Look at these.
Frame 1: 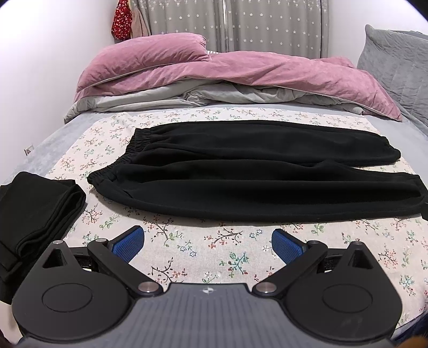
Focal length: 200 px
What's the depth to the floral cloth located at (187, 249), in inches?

About 10.9 inches.

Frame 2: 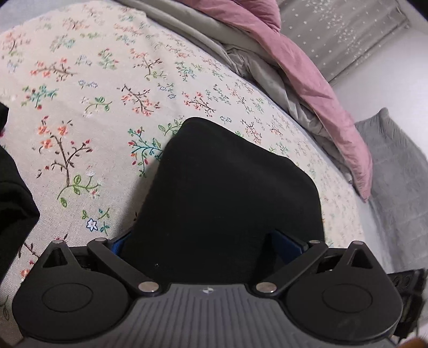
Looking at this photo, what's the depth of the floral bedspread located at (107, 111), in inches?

About 6.4 inches.

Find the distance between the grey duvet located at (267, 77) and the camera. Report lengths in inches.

About 19.3 inches.

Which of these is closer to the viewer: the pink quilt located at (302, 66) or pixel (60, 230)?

Pixel (60, 230).

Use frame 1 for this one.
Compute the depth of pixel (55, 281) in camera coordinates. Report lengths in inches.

About 2.0 inches.

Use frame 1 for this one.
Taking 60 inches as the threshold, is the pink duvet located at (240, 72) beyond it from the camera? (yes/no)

No.

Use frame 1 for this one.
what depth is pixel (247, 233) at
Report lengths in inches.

About 11.5 inches.

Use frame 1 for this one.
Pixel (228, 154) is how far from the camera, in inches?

About 15.8 inches.

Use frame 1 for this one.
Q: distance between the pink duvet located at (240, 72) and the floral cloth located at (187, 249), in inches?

About 26.0 inches.

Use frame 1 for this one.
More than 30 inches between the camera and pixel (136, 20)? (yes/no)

Yes.

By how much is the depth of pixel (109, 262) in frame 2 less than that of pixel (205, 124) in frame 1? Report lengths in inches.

18.8 inches.

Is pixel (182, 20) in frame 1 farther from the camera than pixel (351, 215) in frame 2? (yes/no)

Yes.

